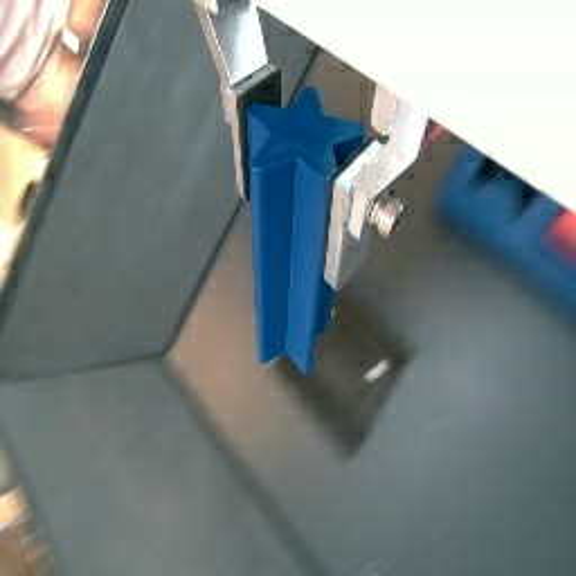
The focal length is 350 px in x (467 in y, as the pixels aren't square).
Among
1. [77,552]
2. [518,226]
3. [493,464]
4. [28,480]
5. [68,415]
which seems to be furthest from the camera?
[68,415]

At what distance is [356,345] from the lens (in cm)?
41.1

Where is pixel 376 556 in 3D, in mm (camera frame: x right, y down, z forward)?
(108, 229, 395)

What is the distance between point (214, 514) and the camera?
0.434 m

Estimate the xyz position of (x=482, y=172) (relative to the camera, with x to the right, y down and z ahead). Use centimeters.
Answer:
(19.7, -8.5, 34.1)

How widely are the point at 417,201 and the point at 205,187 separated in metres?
0.269

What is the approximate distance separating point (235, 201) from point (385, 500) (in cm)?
33.9

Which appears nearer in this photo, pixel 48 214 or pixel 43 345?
pixel 48 214

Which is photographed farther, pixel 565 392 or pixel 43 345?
pixel 43 345

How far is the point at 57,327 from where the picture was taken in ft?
1.599

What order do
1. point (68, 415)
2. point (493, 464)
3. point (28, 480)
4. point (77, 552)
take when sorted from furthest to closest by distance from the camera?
point (68, 415), point (28, 480), point (77, 552), point (493, 464)

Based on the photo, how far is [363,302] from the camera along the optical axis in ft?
1.371

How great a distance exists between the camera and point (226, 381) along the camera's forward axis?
19.21 inches

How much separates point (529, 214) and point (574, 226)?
0.055 meters

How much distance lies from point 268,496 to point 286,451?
0.172ft

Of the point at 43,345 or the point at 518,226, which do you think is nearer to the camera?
the point at 518,226

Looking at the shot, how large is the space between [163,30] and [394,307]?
367 mm

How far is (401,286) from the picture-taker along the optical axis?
1.316 ft

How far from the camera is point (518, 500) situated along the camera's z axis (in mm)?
344

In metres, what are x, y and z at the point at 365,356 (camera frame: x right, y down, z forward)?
(0.097, 0.060, 0.406)

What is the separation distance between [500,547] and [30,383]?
1.973 ft

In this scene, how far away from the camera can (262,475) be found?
45.8 cm

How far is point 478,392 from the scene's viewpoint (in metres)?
0.364
